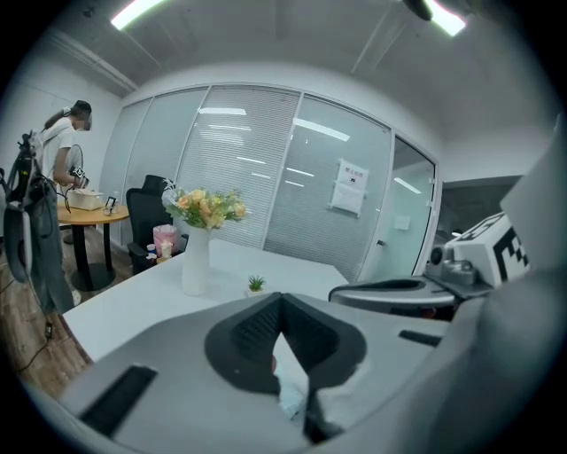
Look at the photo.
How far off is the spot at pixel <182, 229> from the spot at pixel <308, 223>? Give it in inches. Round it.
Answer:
51 inches.
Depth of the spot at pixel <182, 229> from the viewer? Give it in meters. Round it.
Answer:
1.20 meters.
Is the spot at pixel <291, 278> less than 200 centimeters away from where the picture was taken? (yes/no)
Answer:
Yes.
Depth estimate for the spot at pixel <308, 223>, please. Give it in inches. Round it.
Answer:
49 inches.
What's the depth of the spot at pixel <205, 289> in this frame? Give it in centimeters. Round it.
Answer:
41 centimeters.
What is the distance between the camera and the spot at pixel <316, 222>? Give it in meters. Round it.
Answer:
1.24 meters.
